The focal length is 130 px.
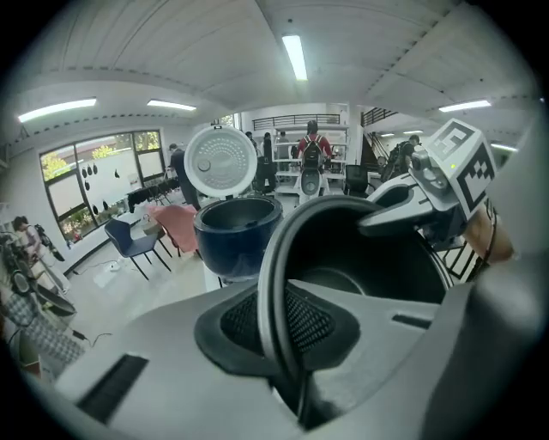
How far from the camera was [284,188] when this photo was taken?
3.64 metres

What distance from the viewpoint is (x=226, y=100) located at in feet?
8.64

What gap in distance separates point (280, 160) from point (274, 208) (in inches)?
126.77

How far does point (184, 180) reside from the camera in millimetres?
2492

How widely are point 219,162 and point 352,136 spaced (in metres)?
3.80

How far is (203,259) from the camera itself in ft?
1.11

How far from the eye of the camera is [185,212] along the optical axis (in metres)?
1.08

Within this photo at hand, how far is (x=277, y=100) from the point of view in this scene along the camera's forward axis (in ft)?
9.50

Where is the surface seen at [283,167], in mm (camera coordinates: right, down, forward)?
(302, -1488, 3697)

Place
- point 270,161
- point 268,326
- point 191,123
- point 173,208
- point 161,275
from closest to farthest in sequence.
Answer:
point 268,326 → point 173,208 → point 161,275 → point 270,161 → point 191,123

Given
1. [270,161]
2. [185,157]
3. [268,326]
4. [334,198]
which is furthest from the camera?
[270,161]

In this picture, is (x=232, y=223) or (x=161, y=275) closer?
(x=232, y=223)

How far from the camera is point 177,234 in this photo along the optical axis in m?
1.16

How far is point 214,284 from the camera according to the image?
14.92 inches

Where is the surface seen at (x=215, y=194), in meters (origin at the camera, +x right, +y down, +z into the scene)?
(-0.216, -0.085, 0.459)

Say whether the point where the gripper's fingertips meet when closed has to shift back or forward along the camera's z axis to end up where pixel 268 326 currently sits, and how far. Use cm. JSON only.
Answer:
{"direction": "back", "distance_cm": 3.5}

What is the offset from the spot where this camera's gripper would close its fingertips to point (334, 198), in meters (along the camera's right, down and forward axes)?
(0.064, -0.075, 0.033)

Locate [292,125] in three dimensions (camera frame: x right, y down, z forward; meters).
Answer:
(0.469, -2.307, 2.824)

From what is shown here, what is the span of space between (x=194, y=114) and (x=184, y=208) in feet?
13.31

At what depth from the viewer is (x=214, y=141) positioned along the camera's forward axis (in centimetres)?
40.2

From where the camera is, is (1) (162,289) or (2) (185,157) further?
(1) (162,289)

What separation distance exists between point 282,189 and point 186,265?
2.95 metres

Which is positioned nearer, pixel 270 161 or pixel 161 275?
pixel 161 275

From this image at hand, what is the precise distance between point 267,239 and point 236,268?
4.40 inches

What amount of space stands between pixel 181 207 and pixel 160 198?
236.6 cm

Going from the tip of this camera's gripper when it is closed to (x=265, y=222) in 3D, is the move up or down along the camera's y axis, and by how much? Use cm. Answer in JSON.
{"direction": "up", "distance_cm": 4.2}

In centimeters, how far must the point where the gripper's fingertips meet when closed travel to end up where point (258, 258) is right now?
22.7
